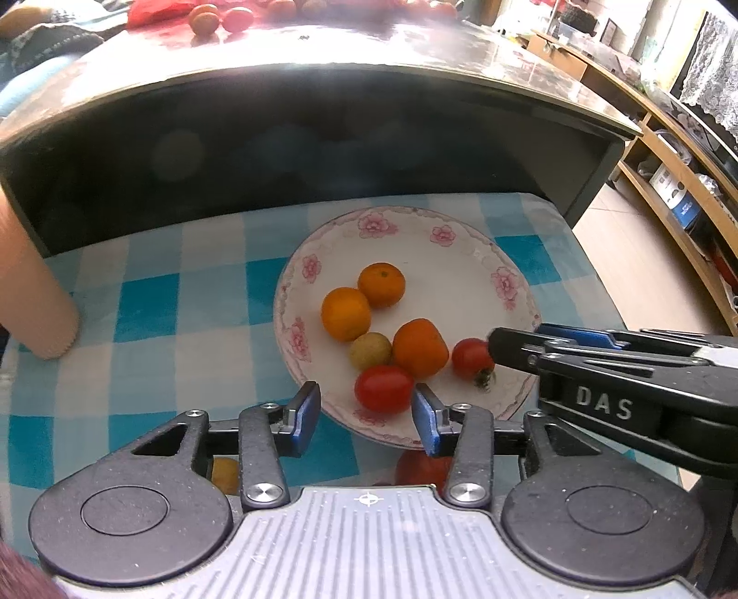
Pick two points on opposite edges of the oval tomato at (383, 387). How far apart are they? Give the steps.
True span ≈ 2.8 cm
Edge pixels: (378, 411), (388, 365)
Span in the image = √((388 - 378)² + (411 - 365)²) = 47 px
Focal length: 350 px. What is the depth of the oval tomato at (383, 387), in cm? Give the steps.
Distance = focal length · true span / span in the image = 350 · 2.8 / 47 = 20.9 cm
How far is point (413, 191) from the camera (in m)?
0.308
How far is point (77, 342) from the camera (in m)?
0.202
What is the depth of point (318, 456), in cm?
19.8
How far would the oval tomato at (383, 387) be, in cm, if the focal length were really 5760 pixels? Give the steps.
Distance = focal length · true span / span in the image = 5760 · 2.8 / 47 = 343.1 cm
